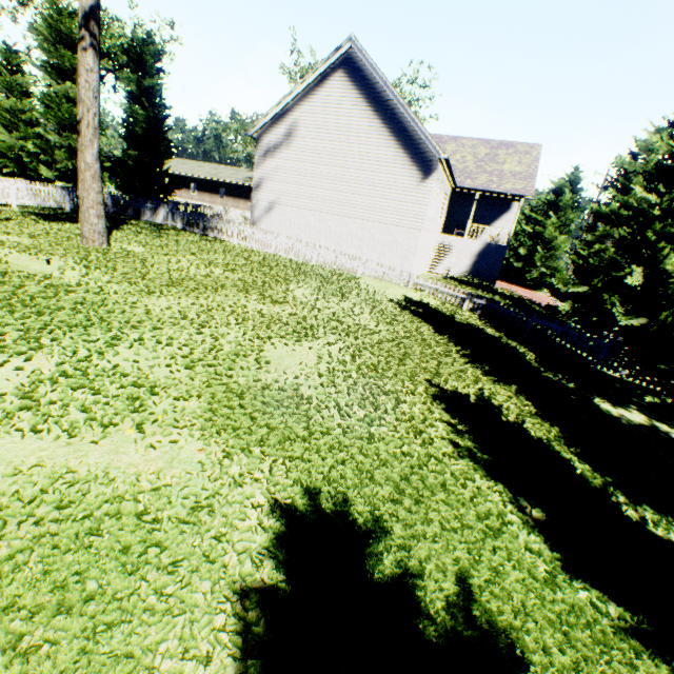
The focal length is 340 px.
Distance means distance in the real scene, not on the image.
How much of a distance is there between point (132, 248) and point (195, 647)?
1422cm

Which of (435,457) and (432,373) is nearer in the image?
(435,457)

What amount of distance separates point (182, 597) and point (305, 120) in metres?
20.2

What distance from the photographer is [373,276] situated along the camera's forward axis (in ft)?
54.5

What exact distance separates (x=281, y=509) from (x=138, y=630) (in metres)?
1.50

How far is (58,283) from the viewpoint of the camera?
25.7ft

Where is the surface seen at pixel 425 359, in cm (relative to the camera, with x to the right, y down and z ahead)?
(232, 59, 877)

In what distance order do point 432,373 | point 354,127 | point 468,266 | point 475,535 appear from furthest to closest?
1. point 468,266
2. point 354,127
3. point 432,373
4. point 475,535

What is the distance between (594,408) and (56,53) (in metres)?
38.1

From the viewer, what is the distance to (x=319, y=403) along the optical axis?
5637 mm

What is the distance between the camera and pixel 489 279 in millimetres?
25625

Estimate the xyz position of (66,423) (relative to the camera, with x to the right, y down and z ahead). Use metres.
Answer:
(-3.17, 1.02, 3.95)

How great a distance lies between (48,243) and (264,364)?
10440mm

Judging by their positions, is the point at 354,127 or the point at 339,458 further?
the point at 354,127

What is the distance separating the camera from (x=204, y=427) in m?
4.37

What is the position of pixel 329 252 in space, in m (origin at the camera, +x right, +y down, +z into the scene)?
(-0.41, -4.35, 17.30)

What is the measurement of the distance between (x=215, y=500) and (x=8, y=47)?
4108 cm

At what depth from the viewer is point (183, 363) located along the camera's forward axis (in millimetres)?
5641

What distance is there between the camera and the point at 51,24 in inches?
943

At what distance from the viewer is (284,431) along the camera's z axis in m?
4.68

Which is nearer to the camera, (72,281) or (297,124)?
(72,281)

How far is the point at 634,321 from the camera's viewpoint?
33.2ft

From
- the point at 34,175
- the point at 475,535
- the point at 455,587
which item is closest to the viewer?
the point at 455,587
